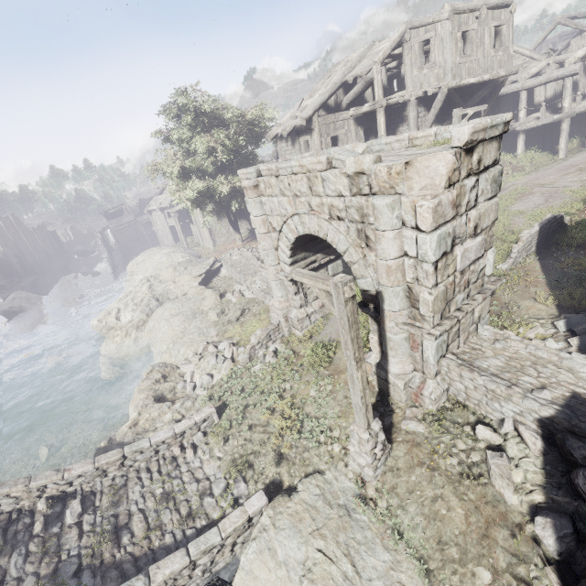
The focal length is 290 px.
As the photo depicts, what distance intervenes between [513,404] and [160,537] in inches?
339

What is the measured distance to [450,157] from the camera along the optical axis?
17.3 ft

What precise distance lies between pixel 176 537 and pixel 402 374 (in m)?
6.83

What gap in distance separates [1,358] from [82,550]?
2906 centimetres

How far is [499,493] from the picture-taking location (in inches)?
212

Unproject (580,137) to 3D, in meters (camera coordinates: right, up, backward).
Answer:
(19.13, 10.31, -19.47)

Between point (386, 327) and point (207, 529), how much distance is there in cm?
669

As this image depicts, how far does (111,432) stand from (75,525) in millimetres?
6265

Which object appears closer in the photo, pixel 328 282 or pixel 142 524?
pixel 328 282

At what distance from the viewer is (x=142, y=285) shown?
74.6 ft

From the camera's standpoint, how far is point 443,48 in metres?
13.6

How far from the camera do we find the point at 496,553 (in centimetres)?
498

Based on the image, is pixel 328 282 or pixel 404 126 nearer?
pixel 328 282

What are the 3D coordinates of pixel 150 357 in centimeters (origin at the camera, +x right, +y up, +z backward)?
(-922, -418, -1897)

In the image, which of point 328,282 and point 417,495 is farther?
point 417,495

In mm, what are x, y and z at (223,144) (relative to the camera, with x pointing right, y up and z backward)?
(-5014, 10791, -21250)

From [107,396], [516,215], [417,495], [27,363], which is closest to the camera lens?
[417,495]

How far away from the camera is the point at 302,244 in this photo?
33.5 feet

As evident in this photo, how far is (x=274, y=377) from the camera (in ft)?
33.6

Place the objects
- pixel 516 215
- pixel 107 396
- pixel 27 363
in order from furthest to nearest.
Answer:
pixel 27 363
pixel 107 396
pixel 516 215

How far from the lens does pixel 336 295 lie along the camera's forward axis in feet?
16.4

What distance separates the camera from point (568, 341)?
22.9 feet

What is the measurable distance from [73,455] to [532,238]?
19.9m
